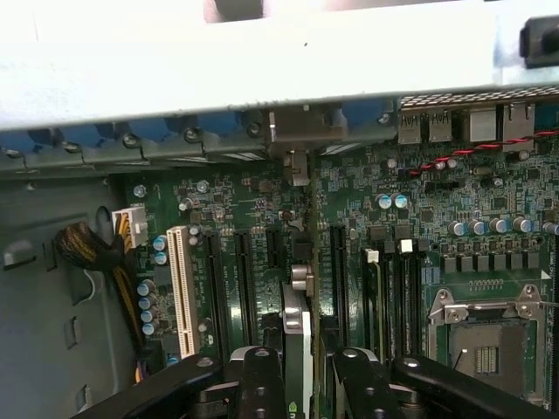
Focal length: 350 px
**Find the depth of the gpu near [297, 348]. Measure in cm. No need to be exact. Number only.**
14

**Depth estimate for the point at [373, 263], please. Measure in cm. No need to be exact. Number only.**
20

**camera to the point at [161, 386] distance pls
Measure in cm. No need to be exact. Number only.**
8

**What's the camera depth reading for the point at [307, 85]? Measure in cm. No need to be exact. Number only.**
7

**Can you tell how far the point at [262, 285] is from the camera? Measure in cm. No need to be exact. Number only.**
23

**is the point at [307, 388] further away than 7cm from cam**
yes

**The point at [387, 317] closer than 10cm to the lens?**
no

